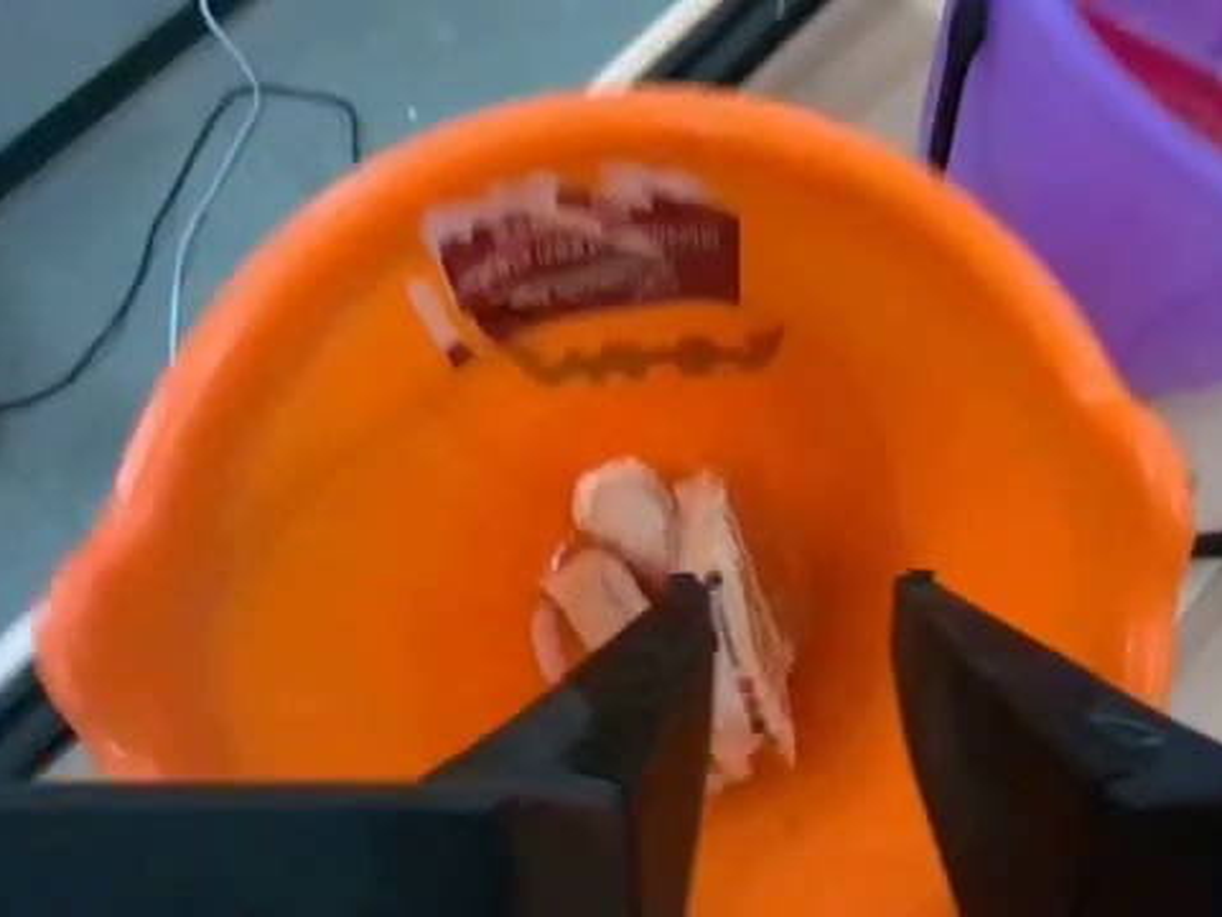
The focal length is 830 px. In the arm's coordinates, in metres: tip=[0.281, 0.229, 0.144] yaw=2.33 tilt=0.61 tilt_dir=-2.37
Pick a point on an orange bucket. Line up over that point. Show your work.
Orange bucket: at (370, 513)
Where the gripper would land: (774, 650)
Error right in the picture ~ -0.088 m
Error up in the picture ~ 0.026 m
Picture right, in the arm's axes = (cos(yaw), sin(yaw)) = (cos(2.33), sin(2.33)) = (-0.688, 0.725)
Picture up, in the arm's axes = (-sin(yaw), cos(yaw)) = (-0.725, -0.688)
Move = error right * picture right + error up * picture up = -0.088 * (-0.688, 0.725) + 0.026 * (-0.725, -0.688) = (0.042, -0.082) m
New position = tip + move = (0.281, 0.229) + (0.042, -0.082) = (0.323, 0.147) m
Distance to move = sqrt(0.042**2 + (-0.082)**2) = 0.092 m
Lined up to begin with (within 0.02 m)? 0.092 >= 0.02, so no
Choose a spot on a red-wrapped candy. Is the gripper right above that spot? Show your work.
Red-wrapped candy: at (584, 255)
Where the gripper would land: (774, 650)
Error right in the picture ~ -0.042 m
Error up in the picture ~ 0.077 m
Picture right, in the arm's axes = (cos(yaw), sin(yaw)) = (cos(2.33), sin(2.33)) = (-0.688, 0.725)
Picture up, in the arm's axes = (-sin(yaw), cos(yaw)) = (-0.725, -0.688)
Move = error right * picture right + error up * picture up = -0.042 * (-0.688, 0.725) + 0.077 * (-0.725, -0.688) = (-0.027, -0.083) m
New position = tip + move = (0.281, 0.229) + (-0.027, -0.083) = (0.254, 0.146) m
Distance to move = sqrt((-0.027)**2 + (-0.083)**2) = 0.087 m
Lined up (within 0.02 m)? 0.087 >= 0.02, so no
